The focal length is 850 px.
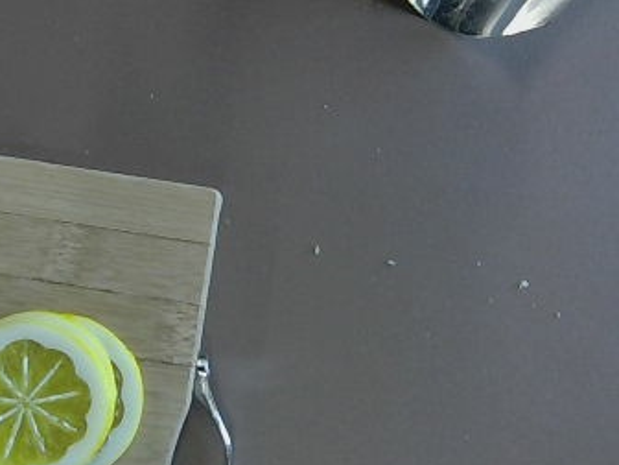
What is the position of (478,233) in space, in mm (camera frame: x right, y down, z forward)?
(65, 0, 331)

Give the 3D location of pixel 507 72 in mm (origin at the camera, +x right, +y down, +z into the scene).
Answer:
(77, -62, 331)

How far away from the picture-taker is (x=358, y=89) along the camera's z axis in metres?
0.33

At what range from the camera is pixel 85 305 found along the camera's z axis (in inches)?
12.00

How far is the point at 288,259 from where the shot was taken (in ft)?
1.07

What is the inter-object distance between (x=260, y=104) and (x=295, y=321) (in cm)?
8.4

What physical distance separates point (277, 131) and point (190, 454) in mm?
126

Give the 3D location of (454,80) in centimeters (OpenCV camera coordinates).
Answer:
(5.6, -5.9, 33.0)

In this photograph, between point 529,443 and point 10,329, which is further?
point 529,443

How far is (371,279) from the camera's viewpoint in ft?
1.08

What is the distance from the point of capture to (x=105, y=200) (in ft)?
1.00

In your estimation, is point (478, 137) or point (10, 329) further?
point (478, 137)

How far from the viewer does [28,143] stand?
12.53 inches

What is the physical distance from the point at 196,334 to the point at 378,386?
0.241ft

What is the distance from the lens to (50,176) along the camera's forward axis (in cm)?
30.4

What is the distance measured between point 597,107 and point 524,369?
105mm

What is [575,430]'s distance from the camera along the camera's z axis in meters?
0.34

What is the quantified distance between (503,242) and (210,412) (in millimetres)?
129

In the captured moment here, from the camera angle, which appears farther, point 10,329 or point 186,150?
point 186,150

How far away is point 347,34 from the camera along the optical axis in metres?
0.33

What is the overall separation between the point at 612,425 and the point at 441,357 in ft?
0.23
